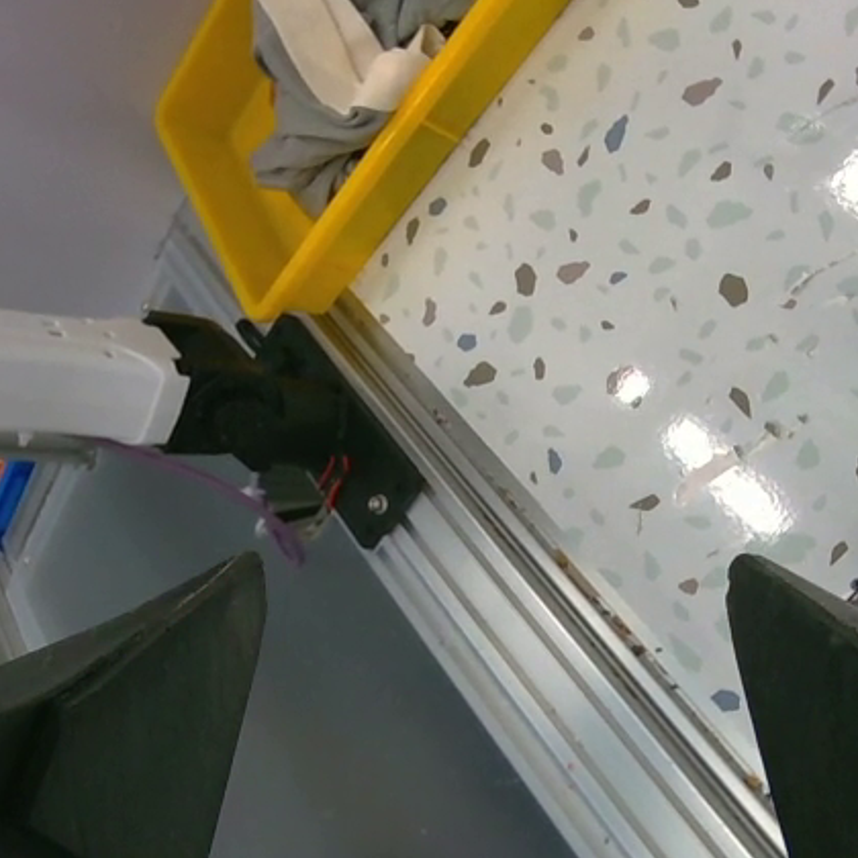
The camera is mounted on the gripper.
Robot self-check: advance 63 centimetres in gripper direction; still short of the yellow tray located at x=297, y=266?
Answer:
no
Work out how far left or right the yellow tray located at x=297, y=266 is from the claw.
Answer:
14 centimetres to the left
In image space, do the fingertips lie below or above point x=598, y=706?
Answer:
above
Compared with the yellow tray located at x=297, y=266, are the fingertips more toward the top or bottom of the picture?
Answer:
bottom
